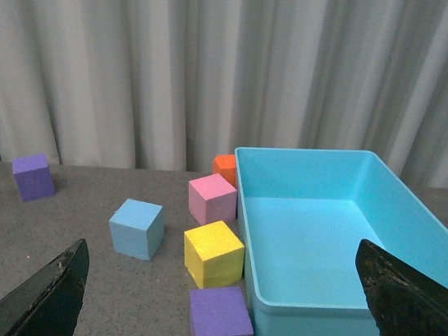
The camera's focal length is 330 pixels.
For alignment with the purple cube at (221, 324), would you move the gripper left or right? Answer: The answer is right.
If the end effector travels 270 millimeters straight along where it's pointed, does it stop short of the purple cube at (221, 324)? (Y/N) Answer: N
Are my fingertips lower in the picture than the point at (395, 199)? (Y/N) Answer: Y.
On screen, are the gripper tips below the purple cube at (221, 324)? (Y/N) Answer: N.
